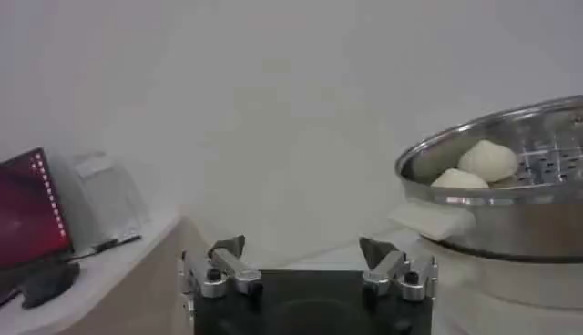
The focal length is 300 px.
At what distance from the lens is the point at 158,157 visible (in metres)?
0.696

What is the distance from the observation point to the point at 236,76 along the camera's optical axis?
0.646 m

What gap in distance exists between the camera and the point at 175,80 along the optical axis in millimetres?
655

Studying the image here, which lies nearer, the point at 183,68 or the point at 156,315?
the point at 183,68

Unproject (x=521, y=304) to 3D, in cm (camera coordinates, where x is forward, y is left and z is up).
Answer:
(30.5, -23.7, -14.0)

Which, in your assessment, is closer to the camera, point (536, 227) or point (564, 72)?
point (536, 227)

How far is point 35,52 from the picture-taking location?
2.155ft

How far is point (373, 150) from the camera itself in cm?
66.5

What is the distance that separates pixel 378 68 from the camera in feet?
2.043

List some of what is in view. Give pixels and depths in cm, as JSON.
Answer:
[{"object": "dark laptop", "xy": [32, 205], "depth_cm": 68.6}, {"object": "steamer", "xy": [510, 196], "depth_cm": 25.9}]

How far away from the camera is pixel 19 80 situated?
672mm

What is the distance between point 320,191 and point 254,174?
156 mm

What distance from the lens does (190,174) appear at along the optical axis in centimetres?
70.1

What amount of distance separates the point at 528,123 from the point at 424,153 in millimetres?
155

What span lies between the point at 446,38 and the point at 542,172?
327 mm

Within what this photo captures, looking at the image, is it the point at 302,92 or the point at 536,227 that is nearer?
the point at 536,227

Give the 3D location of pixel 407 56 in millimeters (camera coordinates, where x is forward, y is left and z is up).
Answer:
(612, -242, 227)

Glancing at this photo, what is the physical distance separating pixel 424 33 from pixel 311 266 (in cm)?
54.7
